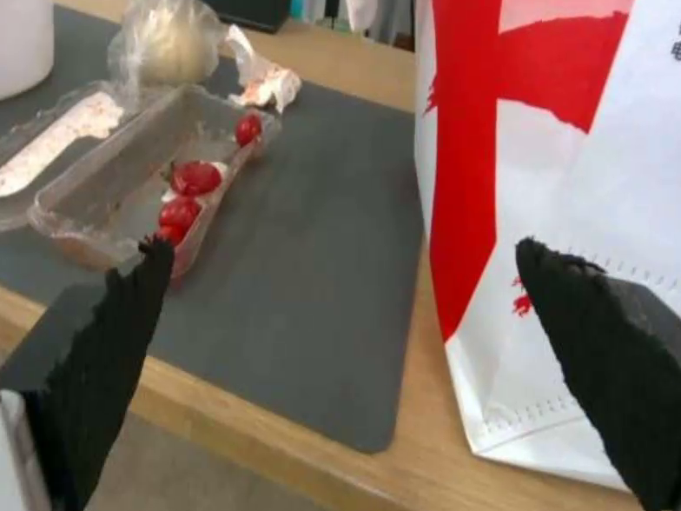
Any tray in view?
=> Yes
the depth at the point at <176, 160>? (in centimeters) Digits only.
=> 35.9
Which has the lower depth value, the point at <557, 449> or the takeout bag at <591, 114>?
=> takeout bag at <591, 114>
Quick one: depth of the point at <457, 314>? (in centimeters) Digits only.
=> 24.0
